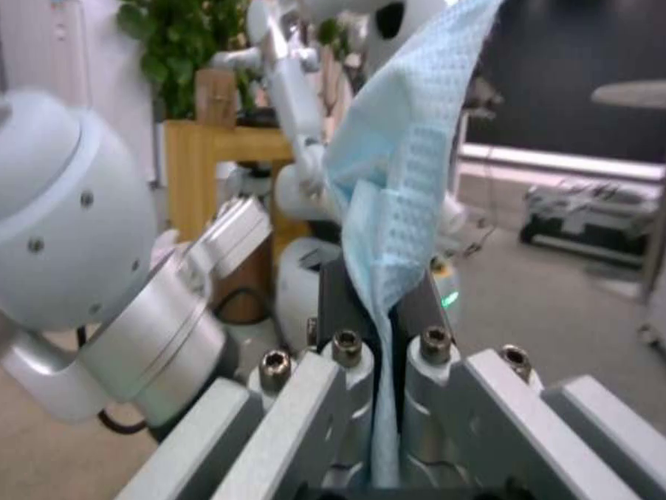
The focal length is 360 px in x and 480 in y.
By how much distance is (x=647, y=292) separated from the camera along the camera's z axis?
1.665 meters

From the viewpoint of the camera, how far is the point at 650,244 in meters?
1.731

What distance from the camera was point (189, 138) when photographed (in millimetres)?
1311

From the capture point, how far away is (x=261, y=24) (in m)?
0.975

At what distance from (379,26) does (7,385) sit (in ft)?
3.729

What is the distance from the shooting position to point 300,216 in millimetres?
1139

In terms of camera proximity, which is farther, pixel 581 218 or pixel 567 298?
pixel 581 218

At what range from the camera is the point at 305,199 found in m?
1.088

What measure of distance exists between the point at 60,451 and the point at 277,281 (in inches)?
22.27

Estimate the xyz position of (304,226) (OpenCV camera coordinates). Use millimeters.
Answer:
(-101, -64, 1291)

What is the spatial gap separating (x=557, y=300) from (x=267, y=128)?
1.366m

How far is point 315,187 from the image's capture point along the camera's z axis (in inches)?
35.15

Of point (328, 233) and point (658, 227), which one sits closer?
point (328, 233)

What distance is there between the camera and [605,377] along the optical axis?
109.1 cm

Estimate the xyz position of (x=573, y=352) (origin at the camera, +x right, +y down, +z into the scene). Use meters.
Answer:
(0.815, 0.261, 1.201)

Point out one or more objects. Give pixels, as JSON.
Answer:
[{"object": "mask", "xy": [400, 180]}]

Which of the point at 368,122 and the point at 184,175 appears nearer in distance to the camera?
the point at 368,122

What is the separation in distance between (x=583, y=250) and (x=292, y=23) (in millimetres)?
1983
